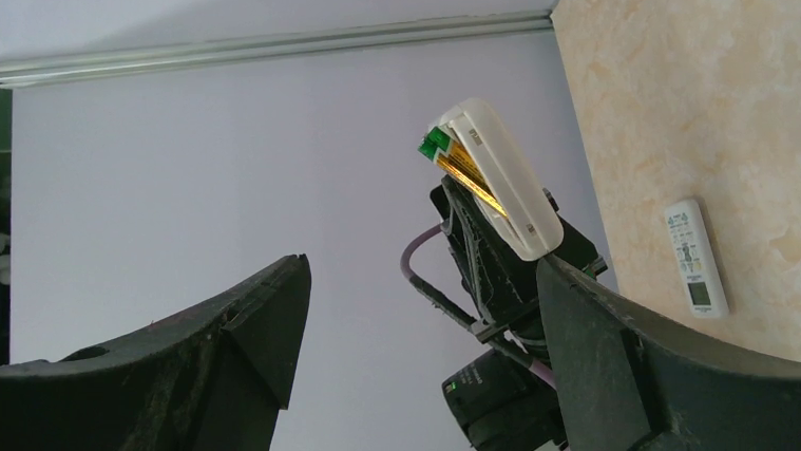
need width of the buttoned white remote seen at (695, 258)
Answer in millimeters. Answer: I'd estimate 40 millimeters.
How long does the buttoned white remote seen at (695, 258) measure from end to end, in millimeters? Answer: Estimated 129 millimeters.
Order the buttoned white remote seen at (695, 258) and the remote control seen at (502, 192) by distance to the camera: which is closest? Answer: The remote control is closer.
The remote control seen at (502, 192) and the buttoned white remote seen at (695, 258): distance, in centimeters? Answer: Roughly 46.1 centimeters.
